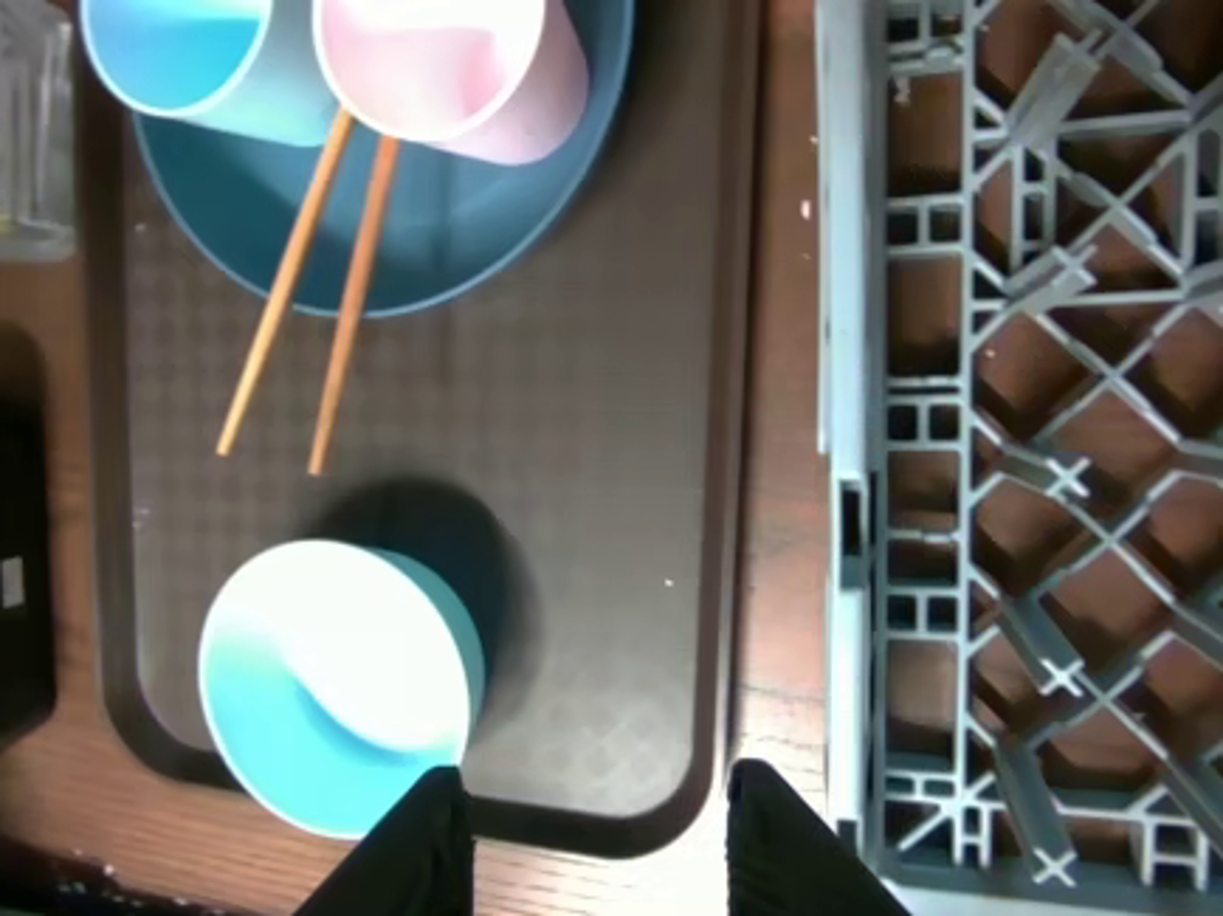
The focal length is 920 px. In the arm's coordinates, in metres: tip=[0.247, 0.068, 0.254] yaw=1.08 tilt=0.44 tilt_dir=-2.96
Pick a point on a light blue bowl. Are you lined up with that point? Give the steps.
Light blue bowl: at (477, 209)
Going straight down, the gripper lands at: (780, 538)
Gap right in the picture ≈ -0.120 m
Gap up in the picture ≈ 0.127 m
Picture right, in the arm's axes = (cos(yaw), sin(yaw)) = (cos(1.08), sin(1.08)) = (0.471, 0.882)
Picture up, in the arm's axes = (-sin(yaw), cos(yaw)) = (-0.882, 0.471)
Move = gap right · picture right + gap up · picture up = -0.120 · (0.471, 0.882) + 0.127 · (-0.882, 0.471) = (-0.169, -0.046) m
Target = tip + move = (0.247, 0.068) + (-0.169, -0.046) = (0.078, 0.022) m
Distance to move = √((-0.169)² + (-0.046)²) = 0.175 m
Lined up (within 0.02 m)? 0.175 ≥ 0.02, so no
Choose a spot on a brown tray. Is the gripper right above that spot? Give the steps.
Brown tray: at (539, 438)
Going straight down, the gripper lands at: (780, 538)
Gap right in the picture ≈ -0.096 m
Gap up in the picture ≈ 0.037 m
Picture right, in the arm's axes = (cos(yaw), sin(yaw)) = (cos(1.08), sin(1.08)) = (0.471, 0.882)
Picture up, in the arm's axes = (-sin(yaw), cos(yaw)) = (-0.882, 0.471)
Move = gap right · picture right + gap up · picture up = -0.096 · (0.471, 0.882) + 0.037 · (-0.882, 0.471) = (-0.078, -0.067) m
Target = tip + move = (0.247, 0.068) + (-0.078, -0.067) = (0.169, 0.001) m
Distance to move = √((-0.078)² + (-0.067)²) = 0.103 m
Lined up (within 0.02 m)? 0.103 ≥ 0.02, so no
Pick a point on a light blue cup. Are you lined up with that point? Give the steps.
Light blue cup: at (207, 60)
Going straight down, the gripper lands at: (780, 538)
Gap right in the picture ≈ -0.202 m
Gap up in the picture ≈ 0.173 m
Picture right, in the arm's axes = (cos(yaw), sin(yaw)) = (cos(1.08), sin(1.08)) = (0.471, 0.882)
Picture up, in the arm's axes = (-sin(yaw), cos(yaw)) = (-0.882, 0.471)
Move = gap right · picture right + gap up · picture up = -0.202 · (0.471, 0.882) + 0.173 · (-0.882, 0.471) = (-0.248, -0.097) m
Target = tip + move = (0.247, 0.068) + (-0.248, -0.097) = (-0.001, -0.029) m
Distance to move = √((-0.248)² + (-0.097)²) = 0.266 m
Lined up (within 0.02 m)? 0.266 ≥ 0.02, so no
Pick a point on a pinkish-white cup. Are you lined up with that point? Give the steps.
Pinkish-white cup: at (452, 71)
Going straight down, the gripper lands at: (780, 538)
Gap right in the picture ≈ -0.117 m
Gap up in the picture ≈ 0.170 m
Picture right, in the arm's axes = (cos(yaw), sin(yaw)) = (cos(1.08), sin(1.08)) = (0.471, 0.882)
Picture up, in the arm's axes = (-sin(yaw), cos(yaw)) = (-0.882, 0.471)
Move = gap right · picture right + gap up · picture up = -0.117 · (0.471, 0.882) + 0.170 · (-0.882, 0.471) = (-0.205, -0.023) m
Target = tip + move = (0.247, 0.068) + (-0.205, -0.023) = (0.042, 0.045) m
Distance to move = √((-0.205)² + (-0.023)²) = 0.206 m
Lined up (within 0.02 m)? 0.206 ≥ 0.02, so no
